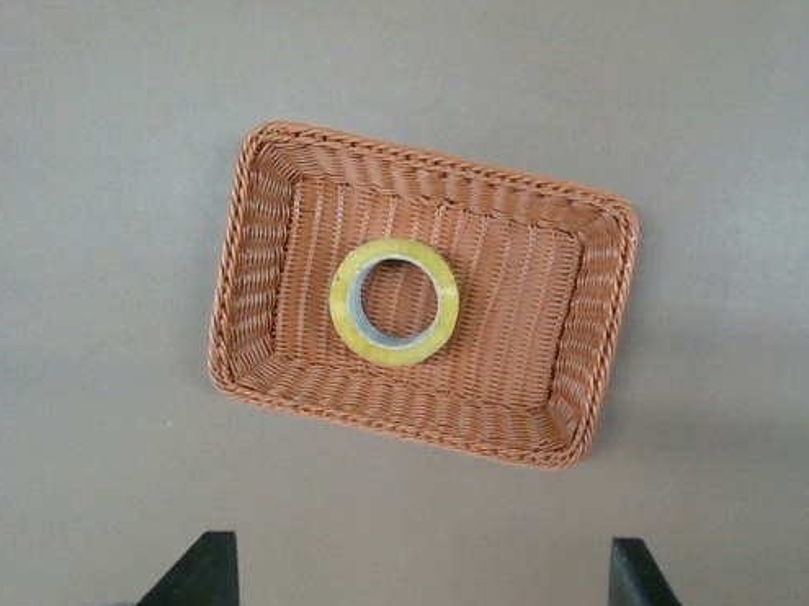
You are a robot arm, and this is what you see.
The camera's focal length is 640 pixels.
- the tape left-right relation to gripper: left
- forward reach from the fingertips to the tape: 39.7 centimetres
